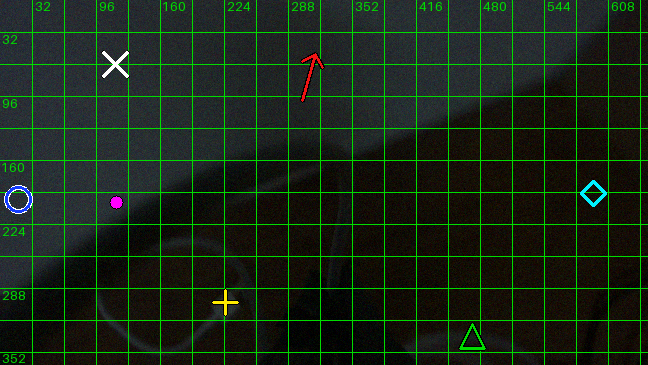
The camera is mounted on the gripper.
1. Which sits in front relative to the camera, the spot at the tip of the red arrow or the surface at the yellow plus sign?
spot at the tip of the red arrow
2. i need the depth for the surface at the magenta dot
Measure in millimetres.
259
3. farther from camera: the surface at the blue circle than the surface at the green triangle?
no
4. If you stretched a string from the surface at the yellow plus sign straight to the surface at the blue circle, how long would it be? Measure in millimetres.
175
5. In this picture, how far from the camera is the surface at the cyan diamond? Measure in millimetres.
364
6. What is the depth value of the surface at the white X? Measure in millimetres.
165
